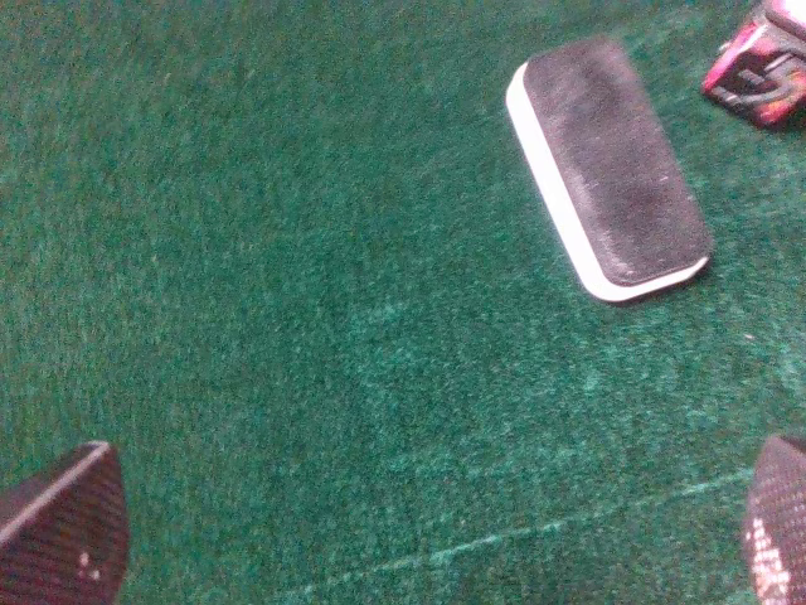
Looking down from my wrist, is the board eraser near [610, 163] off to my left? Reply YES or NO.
NO

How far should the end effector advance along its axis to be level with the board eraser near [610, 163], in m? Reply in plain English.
Around 0.260 meters to go.

